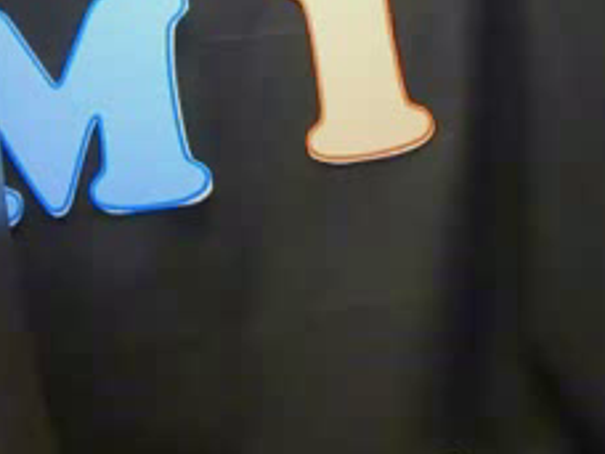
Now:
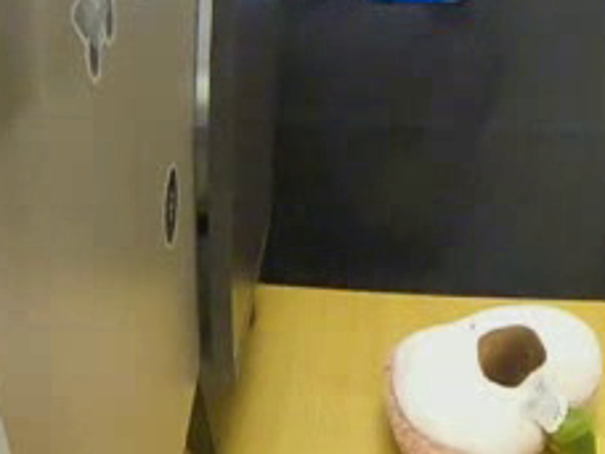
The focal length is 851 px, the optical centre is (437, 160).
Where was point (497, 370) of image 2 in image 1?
out of view
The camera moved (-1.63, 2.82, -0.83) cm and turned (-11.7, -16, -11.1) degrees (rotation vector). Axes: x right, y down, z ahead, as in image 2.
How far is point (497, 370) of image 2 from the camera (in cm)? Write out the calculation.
Same point in image 1: out of view, so can't triangulate
Estimated depth ≈ 59.6 cm
